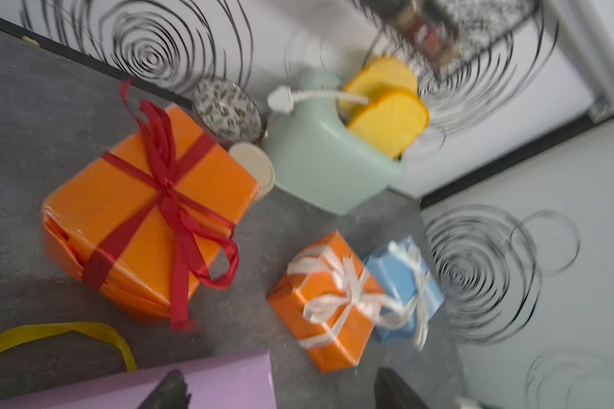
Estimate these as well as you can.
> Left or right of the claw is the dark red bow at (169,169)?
left
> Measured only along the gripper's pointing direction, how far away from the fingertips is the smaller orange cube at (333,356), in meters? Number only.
0.214
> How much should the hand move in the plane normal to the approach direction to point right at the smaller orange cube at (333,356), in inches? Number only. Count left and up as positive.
[-2.9, -10.1]
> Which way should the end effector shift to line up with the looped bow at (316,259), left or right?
right
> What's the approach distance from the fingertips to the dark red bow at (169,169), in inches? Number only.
8.8
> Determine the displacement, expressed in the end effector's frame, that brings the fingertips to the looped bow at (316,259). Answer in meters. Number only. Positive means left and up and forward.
[-0.052, -0.155, 0.284]
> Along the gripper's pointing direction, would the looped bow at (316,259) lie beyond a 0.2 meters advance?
Yes
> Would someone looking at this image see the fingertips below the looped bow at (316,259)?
Yes
